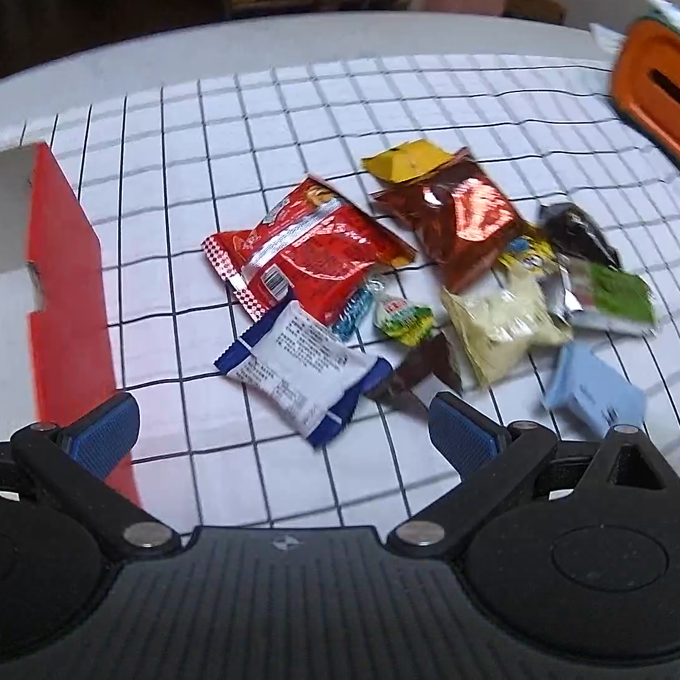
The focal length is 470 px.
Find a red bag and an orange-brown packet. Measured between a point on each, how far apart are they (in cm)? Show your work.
Red bag: pixel (315, 243), depth ≈ 29.3 cm
Orange-brown packet: pixel (464, 220), depth ≈ 28.8 cm
Offset across the image ≈ 9.9 cm
Depth offset = 29.3 - 28.8 = 0.5 cm
Total distance = √(offset across the image² + depth offset²) = √(9.9² + 0.5²) = 9.9 cm
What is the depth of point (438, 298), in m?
0.307
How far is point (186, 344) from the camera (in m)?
0.292
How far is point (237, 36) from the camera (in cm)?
48.8
